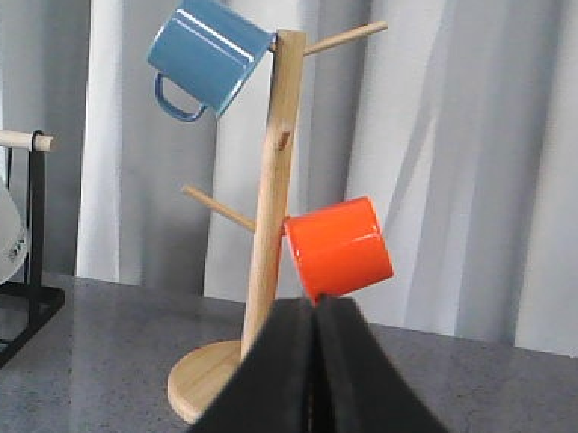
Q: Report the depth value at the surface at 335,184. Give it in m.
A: In camera coordinates, the surface at 335,184 has a depth of 0.743 m.
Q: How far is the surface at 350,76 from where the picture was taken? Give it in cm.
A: The range from the camera to the surface at 350,76 is 70.8 cm.
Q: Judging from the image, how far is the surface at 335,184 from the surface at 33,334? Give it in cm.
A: distance from the surface at 335,184 to the surface at 33,334 is roughly 31.0 cm
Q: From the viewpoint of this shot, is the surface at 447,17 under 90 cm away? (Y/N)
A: Y.
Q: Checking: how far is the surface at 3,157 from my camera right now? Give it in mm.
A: The depth of the surface at 3,157 is 653 mm.
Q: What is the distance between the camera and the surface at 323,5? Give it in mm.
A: From where the picture was taken, the surface at 323,5 is about 675 mm away.
